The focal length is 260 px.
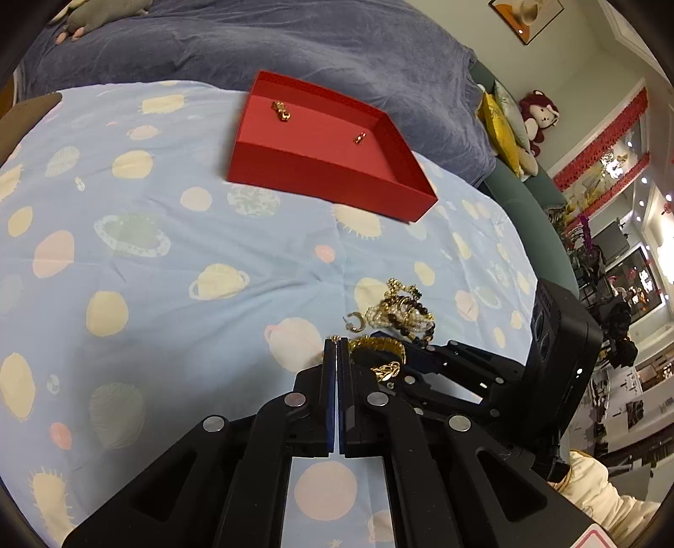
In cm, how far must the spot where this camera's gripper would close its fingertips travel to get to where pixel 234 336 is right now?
7.7

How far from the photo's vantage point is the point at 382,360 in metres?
0.165

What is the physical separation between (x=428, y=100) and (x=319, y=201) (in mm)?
1055

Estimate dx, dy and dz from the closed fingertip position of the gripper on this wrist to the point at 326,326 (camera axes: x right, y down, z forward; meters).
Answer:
(-0.009, -0.001, 0.071)

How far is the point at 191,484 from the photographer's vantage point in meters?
0.040

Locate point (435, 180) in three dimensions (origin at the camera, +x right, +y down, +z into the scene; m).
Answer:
(0.194, -0.206, 0.470)

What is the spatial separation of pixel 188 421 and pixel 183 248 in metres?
0.123

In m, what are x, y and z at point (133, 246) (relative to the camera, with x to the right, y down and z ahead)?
(-0.153, -0.027, 0.149)

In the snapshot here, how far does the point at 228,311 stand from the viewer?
0.554 feet

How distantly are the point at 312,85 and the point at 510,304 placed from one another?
50.2cm

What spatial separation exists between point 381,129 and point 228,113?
26.6 centimetres

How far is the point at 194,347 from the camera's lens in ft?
0.478

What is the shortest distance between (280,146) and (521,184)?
1.454 metres

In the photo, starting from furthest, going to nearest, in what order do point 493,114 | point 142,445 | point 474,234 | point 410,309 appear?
point 493,114, point 474,234, point 410,309, point 142,445

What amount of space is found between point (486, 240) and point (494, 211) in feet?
0.708

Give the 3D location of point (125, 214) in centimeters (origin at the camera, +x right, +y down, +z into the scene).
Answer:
(-17.3, -5.6, 15.4)

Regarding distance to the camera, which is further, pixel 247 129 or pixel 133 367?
pixel 247 129

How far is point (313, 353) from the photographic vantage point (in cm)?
18.6

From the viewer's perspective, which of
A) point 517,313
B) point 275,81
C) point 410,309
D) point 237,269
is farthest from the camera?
point 517,313

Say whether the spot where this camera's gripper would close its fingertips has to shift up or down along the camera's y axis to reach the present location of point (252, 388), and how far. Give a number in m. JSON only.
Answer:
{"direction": "down", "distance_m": 0.033}

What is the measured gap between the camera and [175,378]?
0.130 meters

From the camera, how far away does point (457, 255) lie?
356 millimetres

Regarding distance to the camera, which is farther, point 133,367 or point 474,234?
point 474,234

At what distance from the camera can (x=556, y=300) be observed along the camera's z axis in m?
0.094

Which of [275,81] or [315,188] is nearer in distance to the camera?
[315,188]

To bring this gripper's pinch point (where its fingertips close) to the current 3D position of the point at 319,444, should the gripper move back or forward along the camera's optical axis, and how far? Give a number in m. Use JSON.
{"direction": "back", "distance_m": 0.065}

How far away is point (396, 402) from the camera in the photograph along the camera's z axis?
7.6 cm
